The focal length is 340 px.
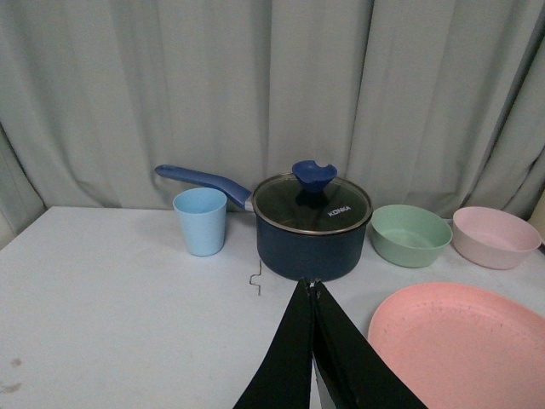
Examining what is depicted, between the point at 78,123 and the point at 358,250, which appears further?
the point at 78,123

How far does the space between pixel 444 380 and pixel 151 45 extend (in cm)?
53.3

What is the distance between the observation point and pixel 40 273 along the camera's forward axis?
481 millimetres

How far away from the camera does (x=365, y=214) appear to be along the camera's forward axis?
1.523 ft

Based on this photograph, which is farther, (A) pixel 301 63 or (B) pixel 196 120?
(B) pixel 196 120

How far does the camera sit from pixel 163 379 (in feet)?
1.142

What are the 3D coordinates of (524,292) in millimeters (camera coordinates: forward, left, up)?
(471, -352, -116)

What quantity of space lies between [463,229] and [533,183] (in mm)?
136

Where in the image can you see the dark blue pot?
(311, 226)

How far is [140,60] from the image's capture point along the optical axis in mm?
462

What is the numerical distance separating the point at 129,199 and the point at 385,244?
0.440m

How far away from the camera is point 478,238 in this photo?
1.878 ft

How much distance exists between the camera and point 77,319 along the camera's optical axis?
414 mm

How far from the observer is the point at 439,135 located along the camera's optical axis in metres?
0.528

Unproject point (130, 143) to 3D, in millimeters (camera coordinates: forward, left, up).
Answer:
(522, 219, 102)

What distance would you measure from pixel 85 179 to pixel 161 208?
136 millimetres

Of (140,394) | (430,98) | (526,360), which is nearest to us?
(140,394)

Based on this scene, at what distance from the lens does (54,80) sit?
0.483m
